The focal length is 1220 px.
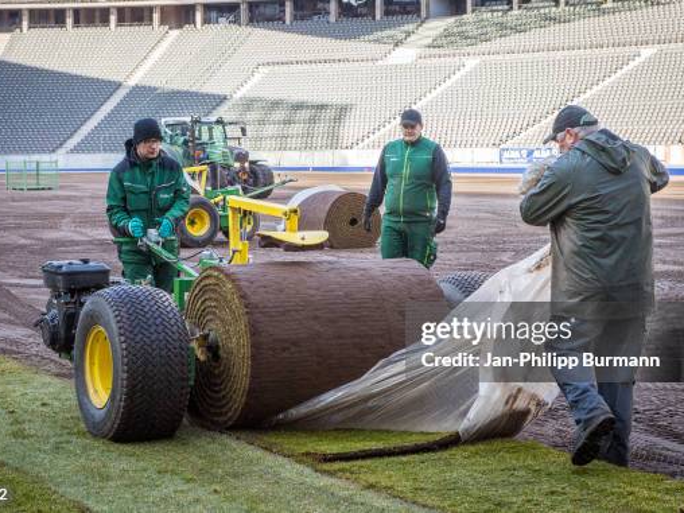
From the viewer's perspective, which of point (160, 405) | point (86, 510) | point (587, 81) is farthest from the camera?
point (587, 81)

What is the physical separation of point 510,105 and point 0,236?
102 ft

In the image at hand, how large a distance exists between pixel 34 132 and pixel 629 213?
5596cm

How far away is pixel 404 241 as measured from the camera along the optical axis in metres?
9.41

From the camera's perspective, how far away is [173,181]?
802cm

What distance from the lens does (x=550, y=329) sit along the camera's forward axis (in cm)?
572

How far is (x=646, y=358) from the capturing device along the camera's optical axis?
5.98 metres

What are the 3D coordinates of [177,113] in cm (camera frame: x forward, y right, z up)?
(5656, -767, 664)

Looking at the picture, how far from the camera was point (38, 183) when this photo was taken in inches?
1552

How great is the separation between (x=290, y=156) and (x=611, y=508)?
157ft

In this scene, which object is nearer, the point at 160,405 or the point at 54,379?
the point at 160,405

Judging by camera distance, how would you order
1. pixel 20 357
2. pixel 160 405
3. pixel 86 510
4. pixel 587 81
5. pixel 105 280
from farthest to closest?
pixel 587 81 > pixel 20 357 > pixel 105 280 > pixel 160 405 > pixel 86 510

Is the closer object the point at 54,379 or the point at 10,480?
the point at 10,480

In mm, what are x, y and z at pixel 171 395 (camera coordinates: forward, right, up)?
(6297, -882, -718)

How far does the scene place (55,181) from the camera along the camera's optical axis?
41696 millimetres

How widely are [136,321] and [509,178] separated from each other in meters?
36.5

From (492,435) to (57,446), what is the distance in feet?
7.49

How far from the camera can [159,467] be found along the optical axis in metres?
5.92

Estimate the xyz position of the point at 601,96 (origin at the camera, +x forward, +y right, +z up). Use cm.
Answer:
(4687, 995, 615)

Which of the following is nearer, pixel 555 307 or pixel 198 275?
pixel 555 307

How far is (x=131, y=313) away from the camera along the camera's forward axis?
6401mm

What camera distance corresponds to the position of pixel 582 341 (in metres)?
5.55

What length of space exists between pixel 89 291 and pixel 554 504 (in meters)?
3.60
